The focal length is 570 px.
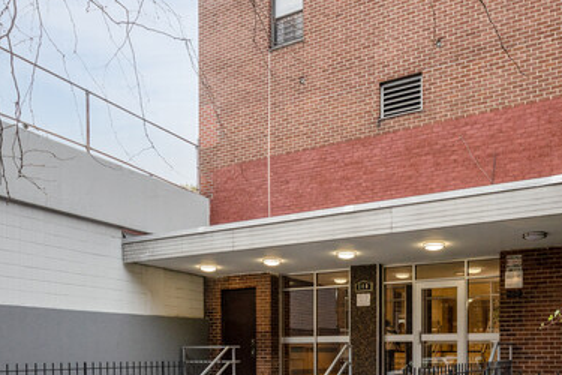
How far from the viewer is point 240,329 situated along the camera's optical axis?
43.7 feet

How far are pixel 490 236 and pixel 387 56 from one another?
4593 millimetres

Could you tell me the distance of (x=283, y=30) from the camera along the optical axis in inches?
534

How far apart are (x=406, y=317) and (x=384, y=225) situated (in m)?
3.43

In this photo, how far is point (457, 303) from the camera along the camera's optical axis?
10.6 m

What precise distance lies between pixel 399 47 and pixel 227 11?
4.73 m

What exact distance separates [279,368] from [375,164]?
5145 millimetres

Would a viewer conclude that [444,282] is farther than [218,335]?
No

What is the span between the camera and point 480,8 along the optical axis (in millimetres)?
10509

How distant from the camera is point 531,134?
9668 mm

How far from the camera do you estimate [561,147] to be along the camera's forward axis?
367 inches

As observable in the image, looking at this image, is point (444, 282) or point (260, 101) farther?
point (260, 101)

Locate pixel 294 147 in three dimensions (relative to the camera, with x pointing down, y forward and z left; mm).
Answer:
(-849, 12590, -322)

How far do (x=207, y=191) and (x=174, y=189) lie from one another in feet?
3.68

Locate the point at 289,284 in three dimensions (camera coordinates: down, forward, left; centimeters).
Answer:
(224, 1305, -22)

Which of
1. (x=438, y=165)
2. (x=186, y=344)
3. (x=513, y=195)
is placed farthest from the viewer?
(x=186, y=344)

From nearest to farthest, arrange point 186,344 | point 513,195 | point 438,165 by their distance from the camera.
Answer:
1. point 513,195
2. point 438,165
3. point 186,344

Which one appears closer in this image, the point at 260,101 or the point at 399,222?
the point at 399,222

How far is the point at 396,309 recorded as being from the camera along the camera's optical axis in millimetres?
11398

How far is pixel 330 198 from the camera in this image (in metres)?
11.8

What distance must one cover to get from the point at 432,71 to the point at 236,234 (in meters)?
4.88

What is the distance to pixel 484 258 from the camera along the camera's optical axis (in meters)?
10.4

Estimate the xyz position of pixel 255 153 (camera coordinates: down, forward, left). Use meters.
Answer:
(-0.74, 13.20, 0.54)
